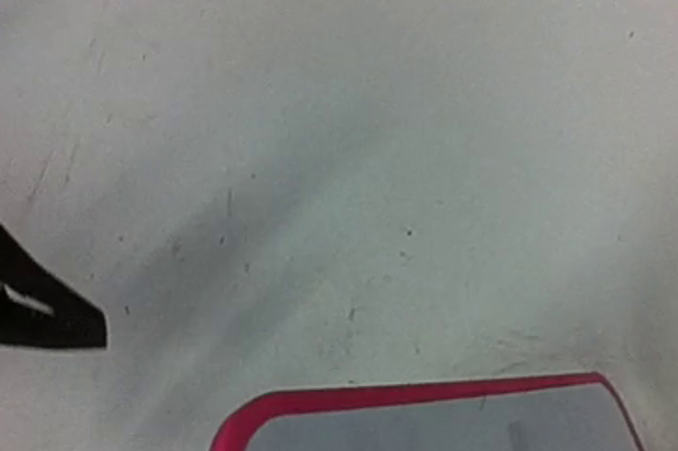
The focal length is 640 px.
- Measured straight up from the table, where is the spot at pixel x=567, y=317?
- 0.0 cm
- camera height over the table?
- 37.3 cm
